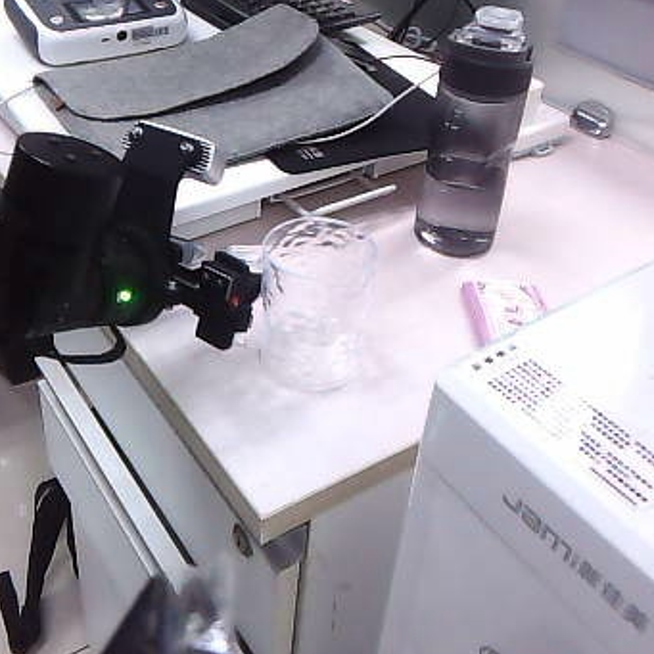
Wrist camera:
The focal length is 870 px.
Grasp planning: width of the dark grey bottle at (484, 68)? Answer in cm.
6.5

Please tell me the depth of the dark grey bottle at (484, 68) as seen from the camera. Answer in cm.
65.9

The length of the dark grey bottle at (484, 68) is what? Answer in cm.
20.7

